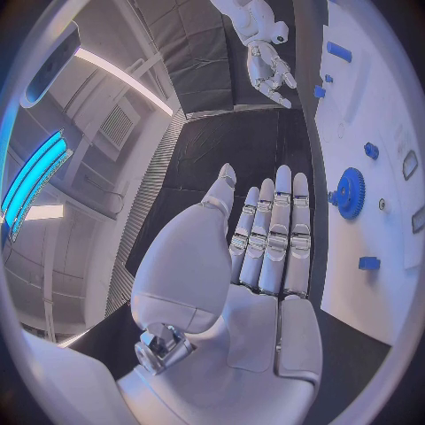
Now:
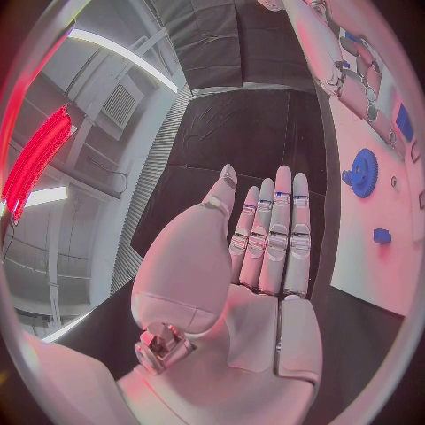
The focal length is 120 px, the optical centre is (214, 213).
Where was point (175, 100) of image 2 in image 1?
[170, 123]
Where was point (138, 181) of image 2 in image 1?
[134, 202]
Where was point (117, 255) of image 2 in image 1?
[112, 276]
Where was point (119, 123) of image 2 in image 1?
[116, 144]
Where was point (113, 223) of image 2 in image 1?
[109, 244]
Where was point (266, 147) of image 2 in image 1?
[258, 167]
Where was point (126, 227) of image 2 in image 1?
[121, 249]
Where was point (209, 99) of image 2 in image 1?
[202, 122]
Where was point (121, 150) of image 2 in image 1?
[118, 171]
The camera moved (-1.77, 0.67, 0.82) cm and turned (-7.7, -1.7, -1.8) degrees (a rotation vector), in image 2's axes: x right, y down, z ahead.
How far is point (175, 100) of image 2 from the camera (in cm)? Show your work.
Match in image 1: (170, 123)
Lens distortion: too large to triangulate
Depth ≈ 145.9 cm
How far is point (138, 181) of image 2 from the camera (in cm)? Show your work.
Match in image 1: (134, 202)
Lens distortion: too large to triangulate
Depth ≈ 140.3 cm
